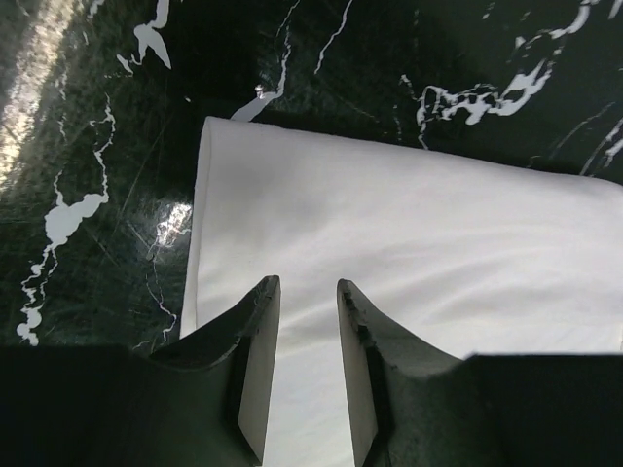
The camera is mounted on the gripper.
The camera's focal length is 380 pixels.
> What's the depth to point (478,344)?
29 centimetres.
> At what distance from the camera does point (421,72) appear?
15 centimetres.
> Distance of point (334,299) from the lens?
20 centimetres.
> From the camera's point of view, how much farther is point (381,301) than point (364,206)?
4 centimetres.
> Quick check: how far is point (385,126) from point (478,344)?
21 centimetres.
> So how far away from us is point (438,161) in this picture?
17 centimetres.
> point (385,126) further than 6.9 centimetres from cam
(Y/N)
Y.
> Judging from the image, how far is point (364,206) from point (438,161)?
4 centimetres.
